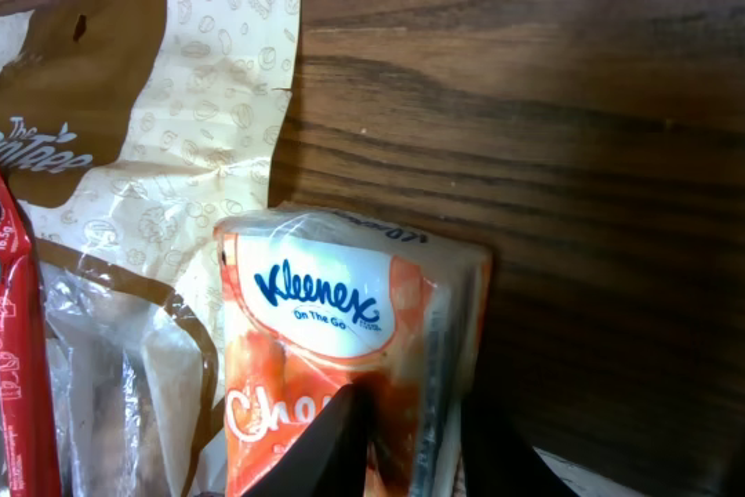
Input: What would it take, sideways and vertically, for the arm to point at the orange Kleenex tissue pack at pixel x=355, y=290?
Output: Adjust 0.4 in to the left and 1.2 in up.
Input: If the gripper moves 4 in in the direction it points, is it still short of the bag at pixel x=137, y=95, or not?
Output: no
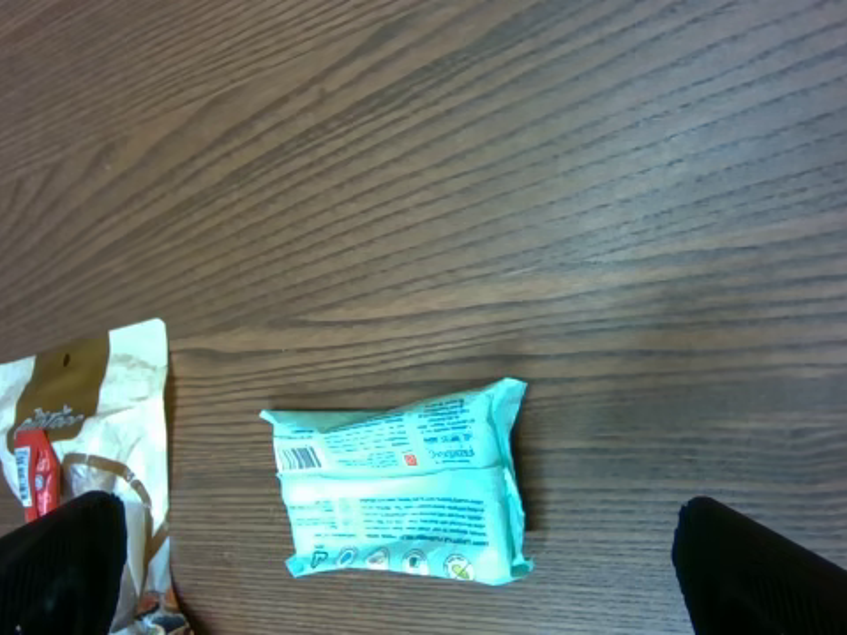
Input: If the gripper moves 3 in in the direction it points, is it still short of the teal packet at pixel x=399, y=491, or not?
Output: yes
